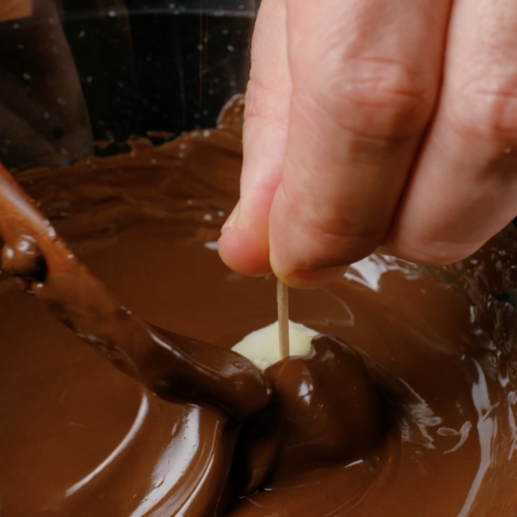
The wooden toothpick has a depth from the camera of 15.8 cm.
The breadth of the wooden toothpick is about 0.2 cm.
